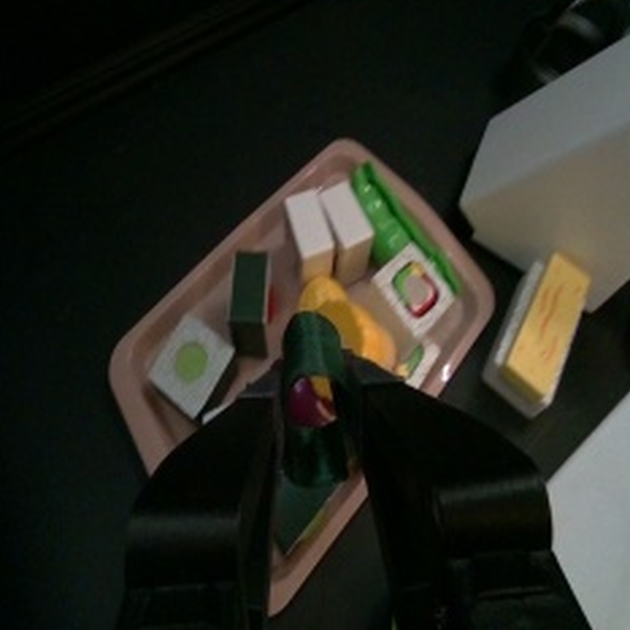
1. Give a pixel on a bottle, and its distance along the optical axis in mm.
I can't spot any bottle.
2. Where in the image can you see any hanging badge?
The camera can't see the hanging badge from here.
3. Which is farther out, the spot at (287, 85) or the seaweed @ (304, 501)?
the spot at (287, 85)
